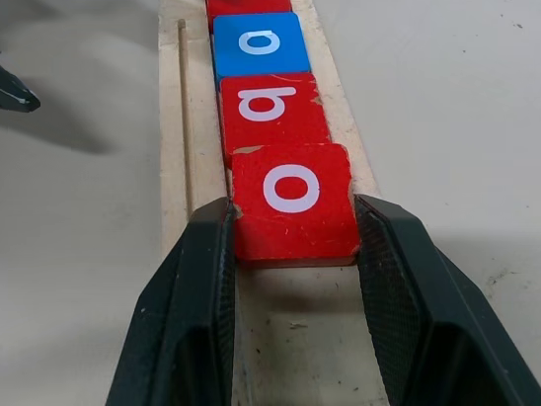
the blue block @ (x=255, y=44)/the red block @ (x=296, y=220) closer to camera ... the red block
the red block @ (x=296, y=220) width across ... 1.1 inches
